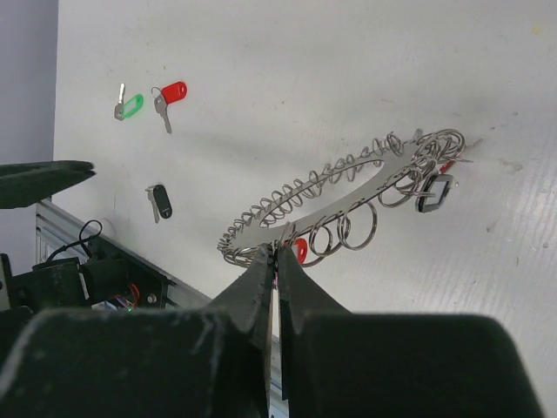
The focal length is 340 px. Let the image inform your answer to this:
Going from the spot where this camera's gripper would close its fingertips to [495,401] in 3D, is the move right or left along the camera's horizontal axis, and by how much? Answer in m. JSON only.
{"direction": "right", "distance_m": 0.020}

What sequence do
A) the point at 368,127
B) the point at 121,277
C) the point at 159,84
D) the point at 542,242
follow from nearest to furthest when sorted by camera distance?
the point at 542,242
the point at 368,127
the point at 159,84
the point at 121,277

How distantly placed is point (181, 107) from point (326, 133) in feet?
0.68

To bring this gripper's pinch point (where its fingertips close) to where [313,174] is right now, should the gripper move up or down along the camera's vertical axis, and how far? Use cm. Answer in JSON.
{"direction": "up", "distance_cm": 5.4}

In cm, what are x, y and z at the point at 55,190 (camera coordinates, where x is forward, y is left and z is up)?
(16.0, 10.7, 1.0)

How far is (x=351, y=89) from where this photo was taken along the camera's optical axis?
0.31 m

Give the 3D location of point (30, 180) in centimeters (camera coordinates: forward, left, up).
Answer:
(14.1, 10.5, 1.3)

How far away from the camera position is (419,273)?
0.962ft

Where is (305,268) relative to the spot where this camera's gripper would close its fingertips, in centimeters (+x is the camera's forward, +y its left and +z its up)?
(20.7, -2.8, -4.3)

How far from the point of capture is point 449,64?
264mm

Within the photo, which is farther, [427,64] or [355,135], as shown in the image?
[355,135]

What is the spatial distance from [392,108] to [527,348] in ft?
0.71

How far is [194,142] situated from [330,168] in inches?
7.42

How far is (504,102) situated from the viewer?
24.8 cm

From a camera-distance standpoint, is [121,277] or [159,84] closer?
[159,84]

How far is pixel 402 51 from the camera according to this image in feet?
0.93

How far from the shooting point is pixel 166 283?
0.48 meters

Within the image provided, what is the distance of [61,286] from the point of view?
42.2 cm

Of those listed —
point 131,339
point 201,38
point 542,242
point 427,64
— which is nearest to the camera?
point 131,339

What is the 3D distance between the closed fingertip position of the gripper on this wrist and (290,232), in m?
0.02

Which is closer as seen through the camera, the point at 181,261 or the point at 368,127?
the point at 368,127

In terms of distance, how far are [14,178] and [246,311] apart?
12.4 cm

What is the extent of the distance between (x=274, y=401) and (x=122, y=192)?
0.50 m

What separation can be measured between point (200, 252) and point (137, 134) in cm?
19.7

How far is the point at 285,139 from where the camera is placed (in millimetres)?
352

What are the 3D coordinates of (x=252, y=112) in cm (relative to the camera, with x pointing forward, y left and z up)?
(37.1, 3.0, 10.8)

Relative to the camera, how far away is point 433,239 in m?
0.28
